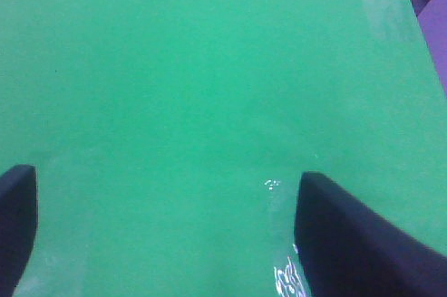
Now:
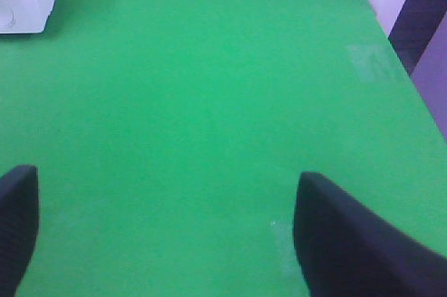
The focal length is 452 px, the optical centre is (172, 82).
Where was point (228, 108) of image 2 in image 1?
[233, 58]
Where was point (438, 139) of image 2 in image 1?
[442, 107]
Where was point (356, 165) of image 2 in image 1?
[356, 128]
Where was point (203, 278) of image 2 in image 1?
[193, 231]
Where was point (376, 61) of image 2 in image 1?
[392, 17]
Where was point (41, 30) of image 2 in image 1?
out of view
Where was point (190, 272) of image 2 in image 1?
[181, 224]
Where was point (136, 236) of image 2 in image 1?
[130, 185]
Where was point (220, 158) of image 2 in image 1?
[220, 112]
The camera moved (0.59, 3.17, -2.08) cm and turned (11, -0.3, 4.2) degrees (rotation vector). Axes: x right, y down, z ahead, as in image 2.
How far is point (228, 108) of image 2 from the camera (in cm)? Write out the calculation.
Same point in image 1: (233, 58)
Lens distortion: small
With the camera's turn undone = (233, 58) rotated by (-11, 0.3, -4.2) degrees = (237, 141)
Disparity in y = 141 - 108 = 33 px
Pixels from centre = 141 - 82 = 59 px
Depth = (focal length * move down - pixels from centre * move ahead) / disparity = (452 * 3.17 - 59 * (-2.08)) / 33 = (1432.84 - (-122.72)) / 33 = 1555.56 / 33 = 47.1 cm
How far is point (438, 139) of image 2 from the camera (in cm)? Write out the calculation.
Same point in image 1: (442, 107)
Lens distortion: small
With the camera's turn undone = (442, 107) rotated by (-11, 0.3, -4.2) degrees = (457, 175)
Disparity in y = 175 - 139 = 36 px
Pixels from centre = 175 - 82 = 93 px
Depth = (focal length * move down - pixels from centre * move ahead) / disparity = (452 * 3.17 - 93 * (-2.08)) / 36 = (1432.84 - (-193.44)) / 36 = 1626.28 / 36 = 45.2 cm
